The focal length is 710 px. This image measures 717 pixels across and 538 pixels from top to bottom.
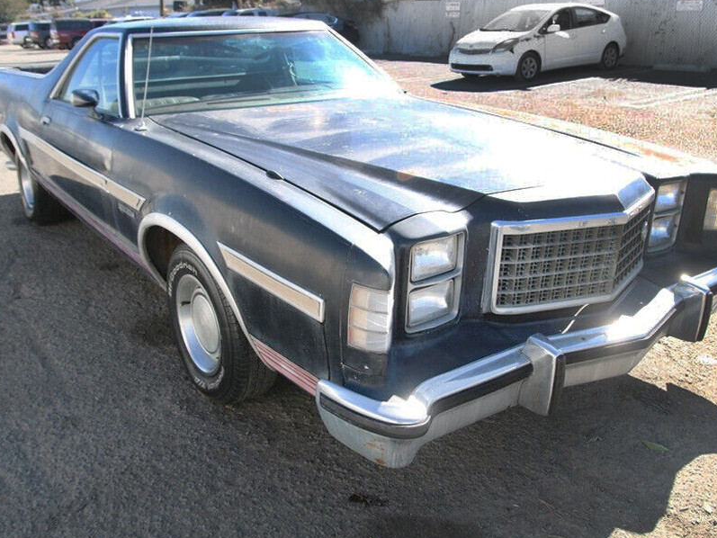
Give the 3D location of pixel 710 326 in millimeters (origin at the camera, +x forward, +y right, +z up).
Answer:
(3959, 1964, -320)

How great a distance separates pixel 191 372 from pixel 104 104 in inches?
64.5

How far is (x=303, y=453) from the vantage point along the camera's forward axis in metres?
2.85

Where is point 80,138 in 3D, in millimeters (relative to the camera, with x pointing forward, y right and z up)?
(3953, -1555, 726)

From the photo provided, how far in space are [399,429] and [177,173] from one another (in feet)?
5.11

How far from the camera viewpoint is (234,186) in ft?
8.77

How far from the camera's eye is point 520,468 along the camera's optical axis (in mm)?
2774

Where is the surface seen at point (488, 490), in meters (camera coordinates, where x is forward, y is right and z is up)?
(2.65, 0.49, -0.83)

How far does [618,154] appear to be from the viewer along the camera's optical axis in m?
3.23

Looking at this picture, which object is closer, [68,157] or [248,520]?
[248,520]

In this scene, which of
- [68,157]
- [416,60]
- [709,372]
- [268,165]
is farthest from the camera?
[416,60]

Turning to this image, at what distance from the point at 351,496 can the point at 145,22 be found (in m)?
2.91

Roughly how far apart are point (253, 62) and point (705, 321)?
2.74 metres

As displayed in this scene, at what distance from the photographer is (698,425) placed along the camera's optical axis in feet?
9.96

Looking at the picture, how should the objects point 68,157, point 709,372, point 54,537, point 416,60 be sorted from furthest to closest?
point 416,60
point 68,157
point 709,372
point 54,537

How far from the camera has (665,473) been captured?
273cm

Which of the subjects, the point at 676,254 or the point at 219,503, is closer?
the point at 219,503

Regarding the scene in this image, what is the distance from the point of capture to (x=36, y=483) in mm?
2640

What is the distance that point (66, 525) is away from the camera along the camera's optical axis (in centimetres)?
243

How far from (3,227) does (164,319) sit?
244 cm

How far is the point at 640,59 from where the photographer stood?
16359 millimetres

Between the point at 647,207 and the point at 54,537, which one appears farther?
the point at 647,207

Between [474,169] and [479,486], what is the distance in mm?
1213
